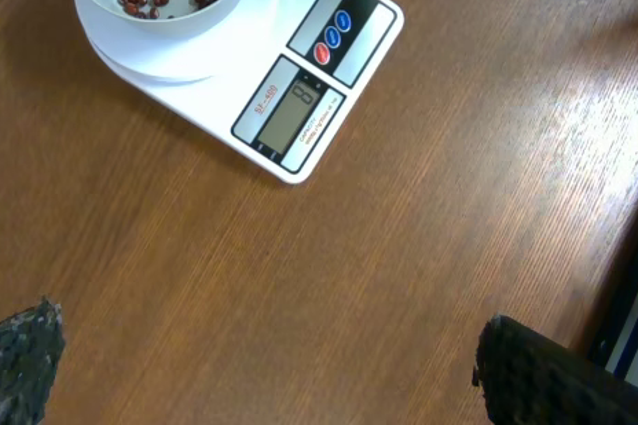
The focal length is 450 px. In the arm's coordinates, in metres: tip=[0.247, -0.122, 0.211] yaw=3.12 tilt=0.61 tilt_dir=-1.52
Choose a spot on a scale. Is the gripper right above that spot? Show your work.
Scale: at (304, 81)
Where the gripper would land: (291, 275)
Gap right in the image ~ 0.009 m
Gap up in the image ~ 0.135 m
Image right, in the arm's axes = (cos(yaw), sin(yaw)) = (cos(3.12), sin(3.12)) = (-1.000, 0.022)
Image up, in the arm's axes = (-sin(yaw), cos(yaw)) = (-0.022, -1.000)
Move = gap right * image right + gap up * image up = 0.009 * (-1.000, 0.022) + 0.135 * (-0.022, -1.000) = (-0.012, -0.135) m
New position = tip + move = (0.247, -0.122) + (-0.012, -0.135) = (0.235, -0.257) m
Length of the move = sqrt((-0.012)**2 + (-0.135)**2) = 0.136 m
Lined up (within 0.02 m)? 0.136 >= 0.02, so no
